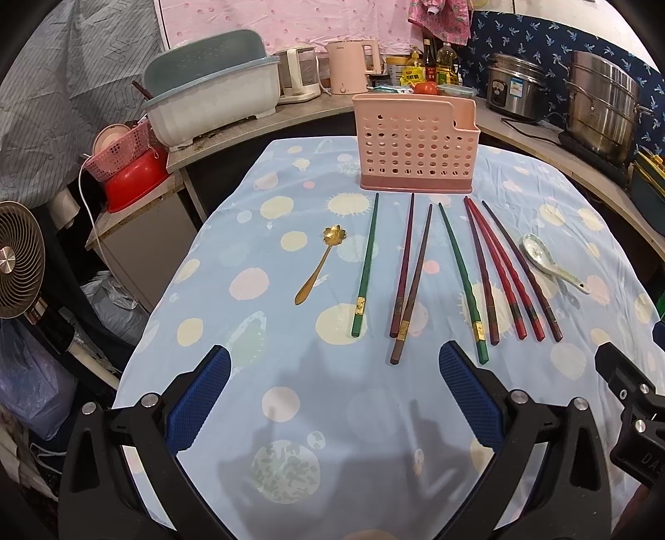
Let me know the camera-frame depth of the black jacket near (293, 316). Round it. I can't answer that: there isn't a black jacket in the photo.
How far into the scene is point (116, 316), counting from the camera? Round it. 61 cm
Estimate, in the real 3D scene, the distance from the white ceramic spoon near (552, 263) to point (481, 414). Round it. 29 cm
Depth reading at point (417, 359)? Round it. 20 cm
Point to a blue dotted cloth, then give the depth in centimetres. (290, 415), 17 cm
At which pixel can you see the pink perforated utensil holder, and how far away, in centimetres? (415, 145), 32 cm
